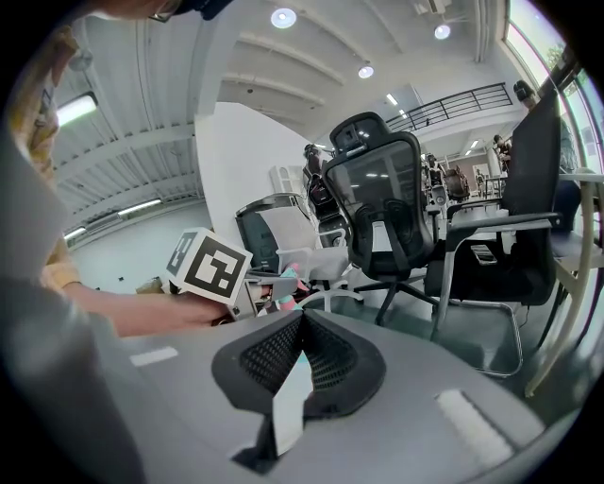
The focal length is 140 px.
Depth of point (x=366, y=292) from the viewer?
1117 mm

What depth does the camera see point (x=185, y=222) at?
3661 mm

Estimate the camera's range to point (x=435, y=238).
636 mm

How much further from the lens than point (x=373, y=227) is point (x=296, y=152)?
2417 mm

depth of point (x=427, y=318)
680 mm

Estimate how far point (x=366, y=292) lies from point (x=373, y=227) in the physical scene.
706 mm

